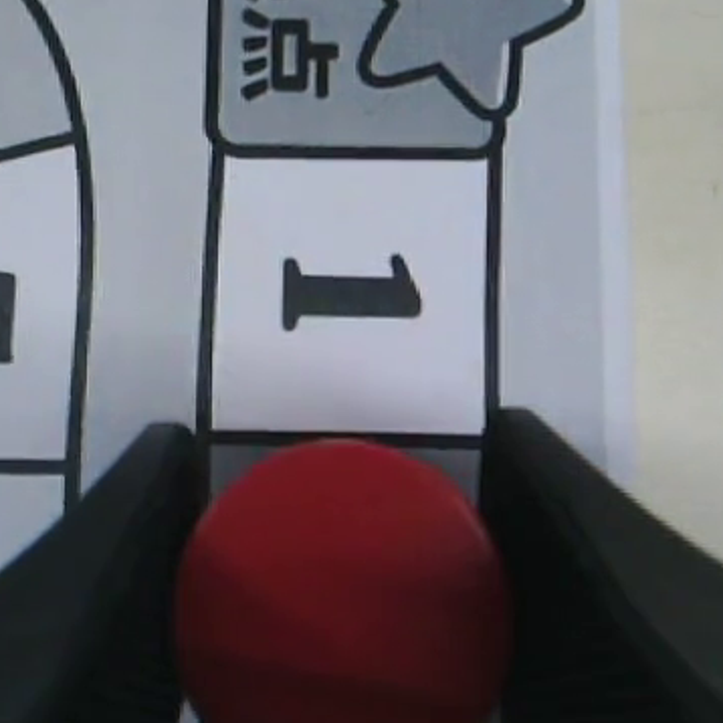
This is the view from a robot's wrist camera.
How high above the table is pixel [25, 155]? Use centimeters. 0.0
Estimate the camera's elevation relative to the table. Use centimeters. 16.1
